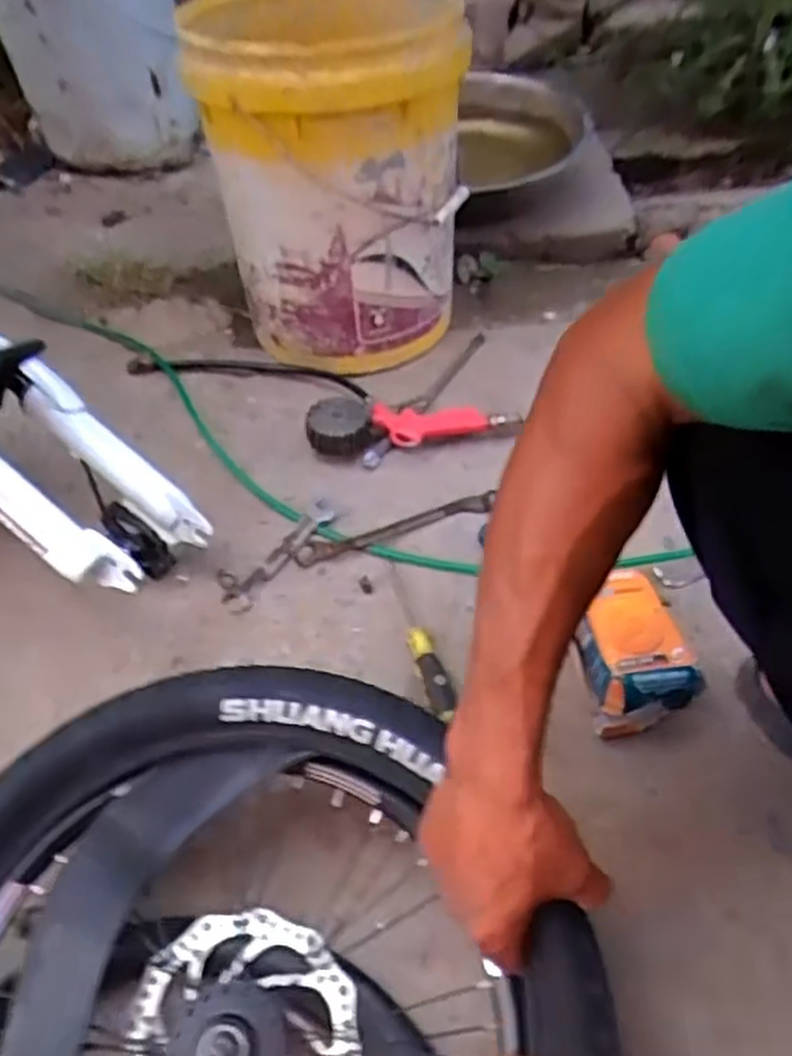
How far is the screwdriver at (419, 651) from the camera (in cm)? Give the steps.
Edges: (393, 563), (450, 722)
Real size across the line of sight ≈ 15.7 cm
Size in pixels = √((450 - 393)² + (722 - 563)²) = 169 px
Focal length ≈ 790 px
Distance from the camera = focal length × real size / size in pixels = 790 × 15.7 / 169 = 73.4 cm
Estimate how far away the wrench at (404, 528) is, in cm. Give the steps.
Edges: (294, 559), (495, 498)
Real size across the line of sight ≈ 22.0 cm
Size in pixels = √((495 - 294)² + (559 - 498)²) = 210 px
Distance from the camera = focal length × real size / size in pixels = 790 × 22.0 / 210 = 82.8 cm
